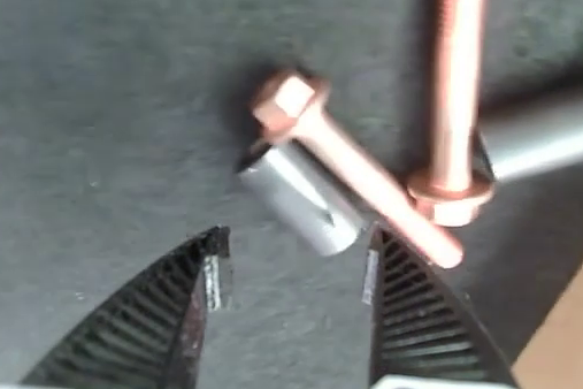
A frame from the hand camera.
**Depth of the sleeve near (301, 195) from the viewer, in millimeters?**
156 millimeters

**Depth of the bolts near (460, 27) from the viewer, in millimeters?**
135 millimeters

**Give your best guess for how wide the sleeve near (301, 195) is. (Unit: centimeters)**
2 centimeters

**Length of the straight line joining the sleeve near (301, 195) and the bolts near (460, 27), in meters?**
0.06 meters

